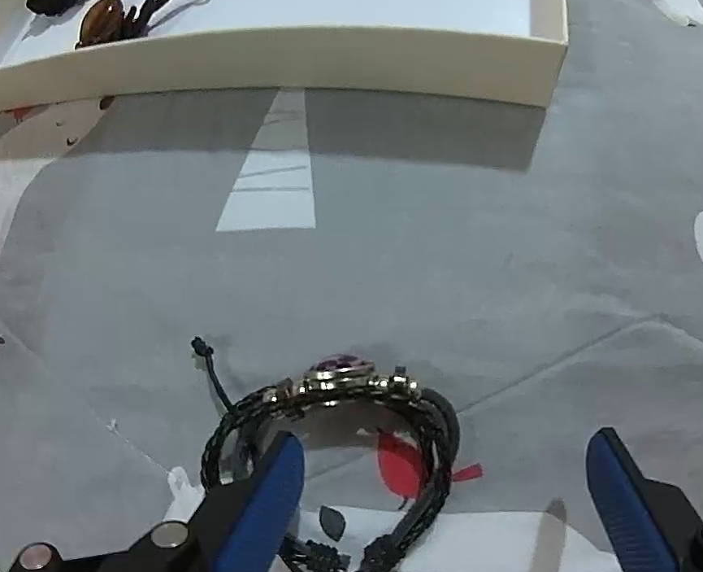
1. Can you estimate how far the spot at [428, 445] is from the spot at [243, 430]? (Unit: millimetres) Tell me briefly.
Estimated: 53 mm.
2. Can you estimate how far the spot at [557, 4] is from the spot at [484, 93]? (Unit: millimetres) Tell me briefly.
Estimated: 44 mm.
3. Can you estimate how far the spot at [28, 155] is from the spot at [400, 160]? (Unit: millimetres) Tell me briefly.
Estimated: 181 mm.
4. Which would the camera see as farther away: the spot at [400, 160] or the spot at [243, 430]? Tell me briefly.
Farther: the spot at [400, 160]
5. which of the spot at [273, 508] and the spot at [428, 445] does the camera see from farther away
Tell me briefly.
The spot at [428, 445], by depth.
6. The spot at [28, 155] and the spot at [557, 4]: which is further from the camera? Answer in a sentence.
The spot at [28, 155] sits farther back.
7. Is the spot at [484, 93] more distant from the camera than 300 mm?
No.
